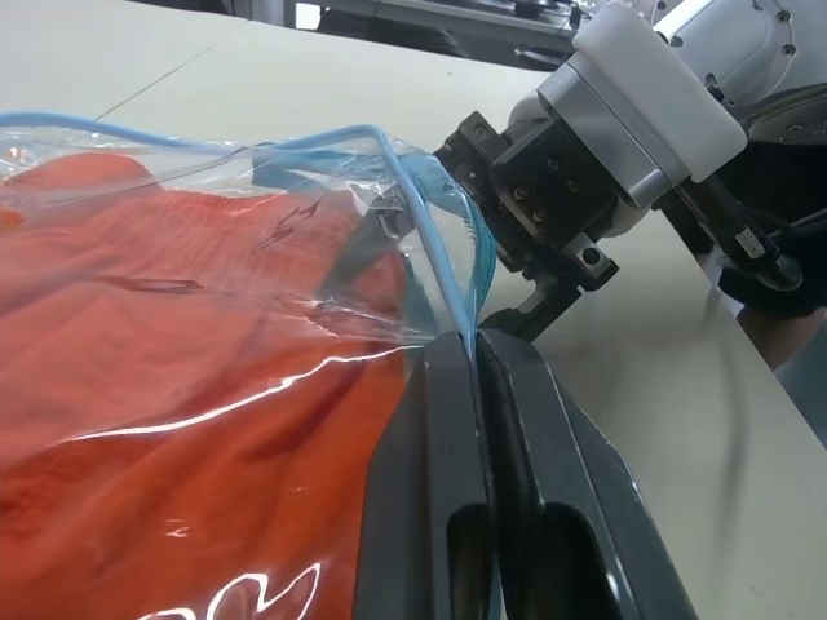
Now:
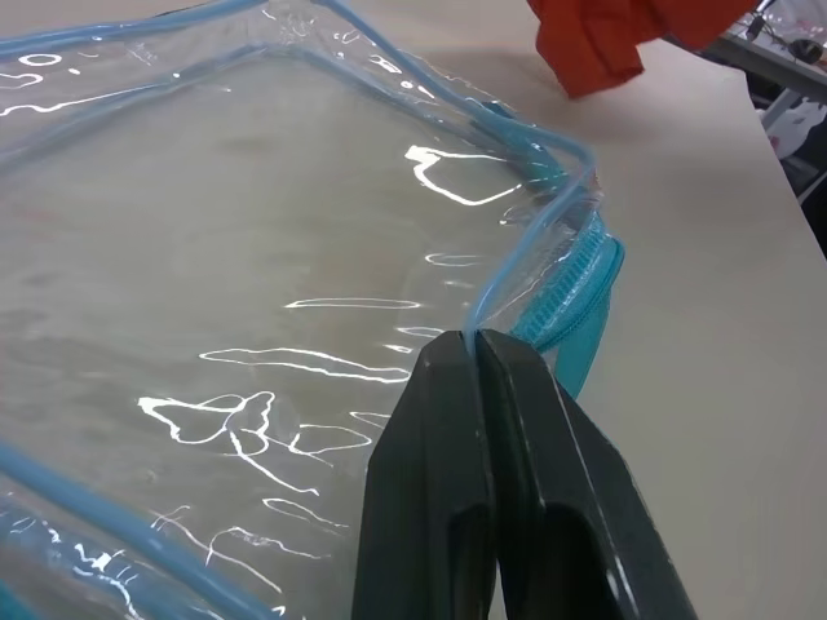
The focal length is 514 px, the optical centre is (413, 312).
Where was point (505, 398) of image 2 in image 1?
on the gripper
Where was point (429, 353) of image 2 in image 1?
on the gripper
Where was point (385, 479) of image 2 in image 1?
on the gripper
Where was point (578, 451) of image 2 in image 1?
on the gripper
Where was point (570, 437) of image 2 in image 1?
on the gripper
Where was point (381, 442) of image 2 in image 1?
on the gripper
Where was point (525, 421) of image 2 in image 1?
on the gripper
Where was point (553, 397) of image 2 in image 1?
on the gripper
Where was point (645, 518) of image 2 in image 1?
on the gripper
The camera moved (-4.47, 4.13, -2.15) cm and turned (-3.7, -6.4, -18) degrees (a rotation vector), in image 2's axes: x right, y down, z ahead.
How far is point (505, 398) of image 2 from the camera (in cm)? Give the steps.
Same point in image 1: it moves with the camera, so can't triangulate
Estimated depth ≈ 7.0 cm
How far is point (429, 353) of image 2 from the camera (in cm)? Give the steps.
Same point in image 1: it moves with the camera, so can't triangulate
Estimated depth ≈ 8.1 cm
